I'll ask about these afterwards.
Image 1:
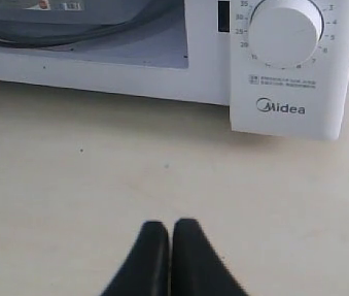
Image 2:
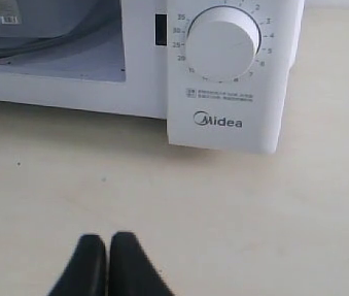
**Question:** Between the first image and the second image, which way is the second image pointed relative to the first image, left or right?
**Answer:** right

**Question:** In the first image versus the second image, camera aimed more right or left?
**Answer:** left

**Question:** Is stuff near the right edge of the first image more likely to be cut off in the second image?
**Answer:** no

